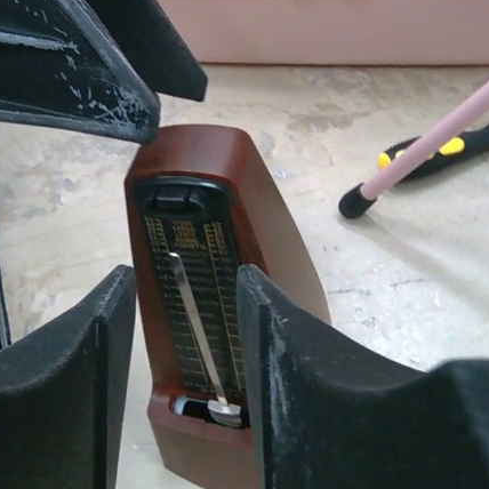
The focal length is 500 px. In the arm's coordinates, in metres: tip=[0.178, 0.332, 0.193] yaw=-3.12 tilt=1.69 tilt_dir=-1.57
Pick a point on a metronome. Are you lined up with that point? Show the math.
Metronome: at (210, 219)
Going straight down, the gripper lands at: (256, 477)
Gap right in the image ≈ 0.009 m, after correcting for the viewing angle (in raw pixels, the point is left of the landing spot)
Gap up in the image ≈ 0.018 m
Image right, in the arm's axes = (cos(yaw), sin(yaw)) = (cos(-3.12), sin(-3.12)) = (-1.000, -0.022)
Image up, in the arm's axes = (-sin(yaw), cos(yaw)) = (0.022, -1.000)
Move = gap right × image right + gap up × image up = 0.009 × (-1.000, -0.022) + 0.018 × (0.022, -1.000) = (-0.009, -0.018) m
New position = tip + move = (0.178, 0.332) + (-0.009, -0.018) = (0.169, 0.314) m
Distance to move = √((-0.009)² + (-0.018)²) = 0.02012 m
Lined up (within 0.02 m)? 0.02012 ≥ 0.02, so no
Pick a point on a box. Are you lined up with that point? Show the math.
Box: at (271, 2)
Going straight down, the gripper lands at: (256, 477)
Gap right in the image ≈ 0.061 m
Gap up in the image ≈ 0.370 m
Image right, in the arm's axes = (cos(yaw), sin(yaw)) = (cos(-3.12), sin(-3.12)) = (-1.000, -0.022)
Image up, in the arm's axes = (-sin(yaw), cos(yaw)) = (0.022, -1.000)
Move = gap right × image right + gap up × image up = 0.061 × (-1.000, -0.022) + 0.370 × (0.022, -1.000) = (-0.053, -0.371) m
New position = tip + move = (0.178, 0.332) + (-0.053, -0.371) = (0.125, -0.039) m
Distance to move = √((-0.053)² + (-0.371)²) = 0.375 m
Lined up (within 0.02 m)? 0.375 ≥ 0.02, so no
